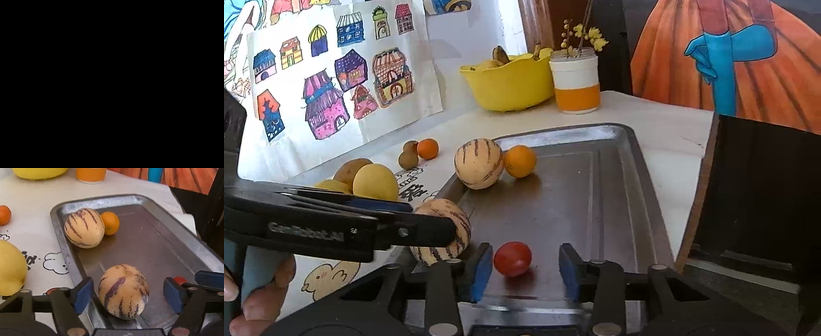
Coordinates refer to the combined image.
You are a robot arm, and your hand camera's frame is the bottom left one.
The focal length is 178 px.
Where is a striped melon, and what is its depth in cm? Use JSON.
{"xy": [123, 291], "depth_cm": 14.5}
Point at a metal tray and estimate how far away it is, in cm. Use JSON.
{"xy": [175, 236], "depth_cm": 29.2}
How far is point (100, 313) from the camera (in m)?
0.153
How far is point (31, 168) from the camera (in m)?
0.347
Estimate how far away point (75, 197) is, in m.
0.354
